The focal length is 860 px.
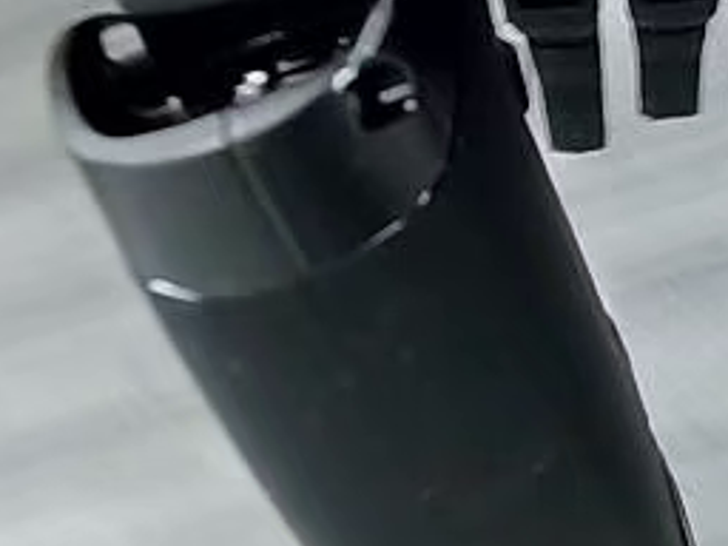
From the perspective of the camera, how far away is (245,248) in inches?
2.58

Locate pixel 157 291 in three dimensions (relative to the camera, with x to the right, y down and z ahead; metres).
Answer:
(-0.015, 0.001, 0.072)

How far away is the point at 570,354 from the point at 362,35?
1.39 inches

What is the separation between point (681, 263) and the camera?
55.7 centimetres

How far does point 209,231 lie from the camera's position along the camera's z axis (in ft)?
0.214

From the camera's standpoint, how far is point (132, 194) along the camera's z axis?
66 mm

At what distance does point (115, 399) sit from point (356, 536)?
2.400 feet

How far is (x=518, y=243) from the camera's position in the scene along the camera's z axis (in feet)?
0.241

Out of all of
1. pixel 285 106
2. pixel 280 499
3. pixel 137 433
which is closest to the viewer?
pixel 285 106

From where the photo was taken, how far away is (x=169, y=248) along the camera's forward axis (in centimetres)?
6.8

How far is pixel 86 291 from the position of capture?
806 mm

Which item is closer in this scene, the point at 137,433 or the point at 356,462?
the point at 356,462

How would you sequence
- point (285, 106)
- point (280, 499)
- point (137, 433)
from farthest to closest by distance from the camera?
point (137, 433), point (280, 499), point (285, 106)

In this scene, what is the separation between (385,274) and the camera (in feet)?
0.221

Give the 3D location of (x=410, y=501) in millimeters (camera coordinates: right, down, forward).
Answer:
(5, 20, 79)

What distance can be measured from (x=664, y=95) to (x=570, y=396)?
9.4 centimetres

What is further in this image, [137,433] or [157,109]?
[137,433]

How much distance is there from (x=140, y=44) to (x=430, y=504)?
0.148 ft

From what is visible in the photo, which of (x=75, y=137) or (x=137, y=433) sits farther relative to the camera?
(x=137, y=433)

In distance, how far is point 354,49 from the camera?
62 millimetres

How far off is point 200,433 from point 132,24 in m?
0.698

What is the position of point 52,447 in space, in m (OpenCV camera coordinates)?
(-0.246, 0.140, 0.810)

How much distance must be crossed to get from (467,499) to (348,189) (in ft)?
0.105
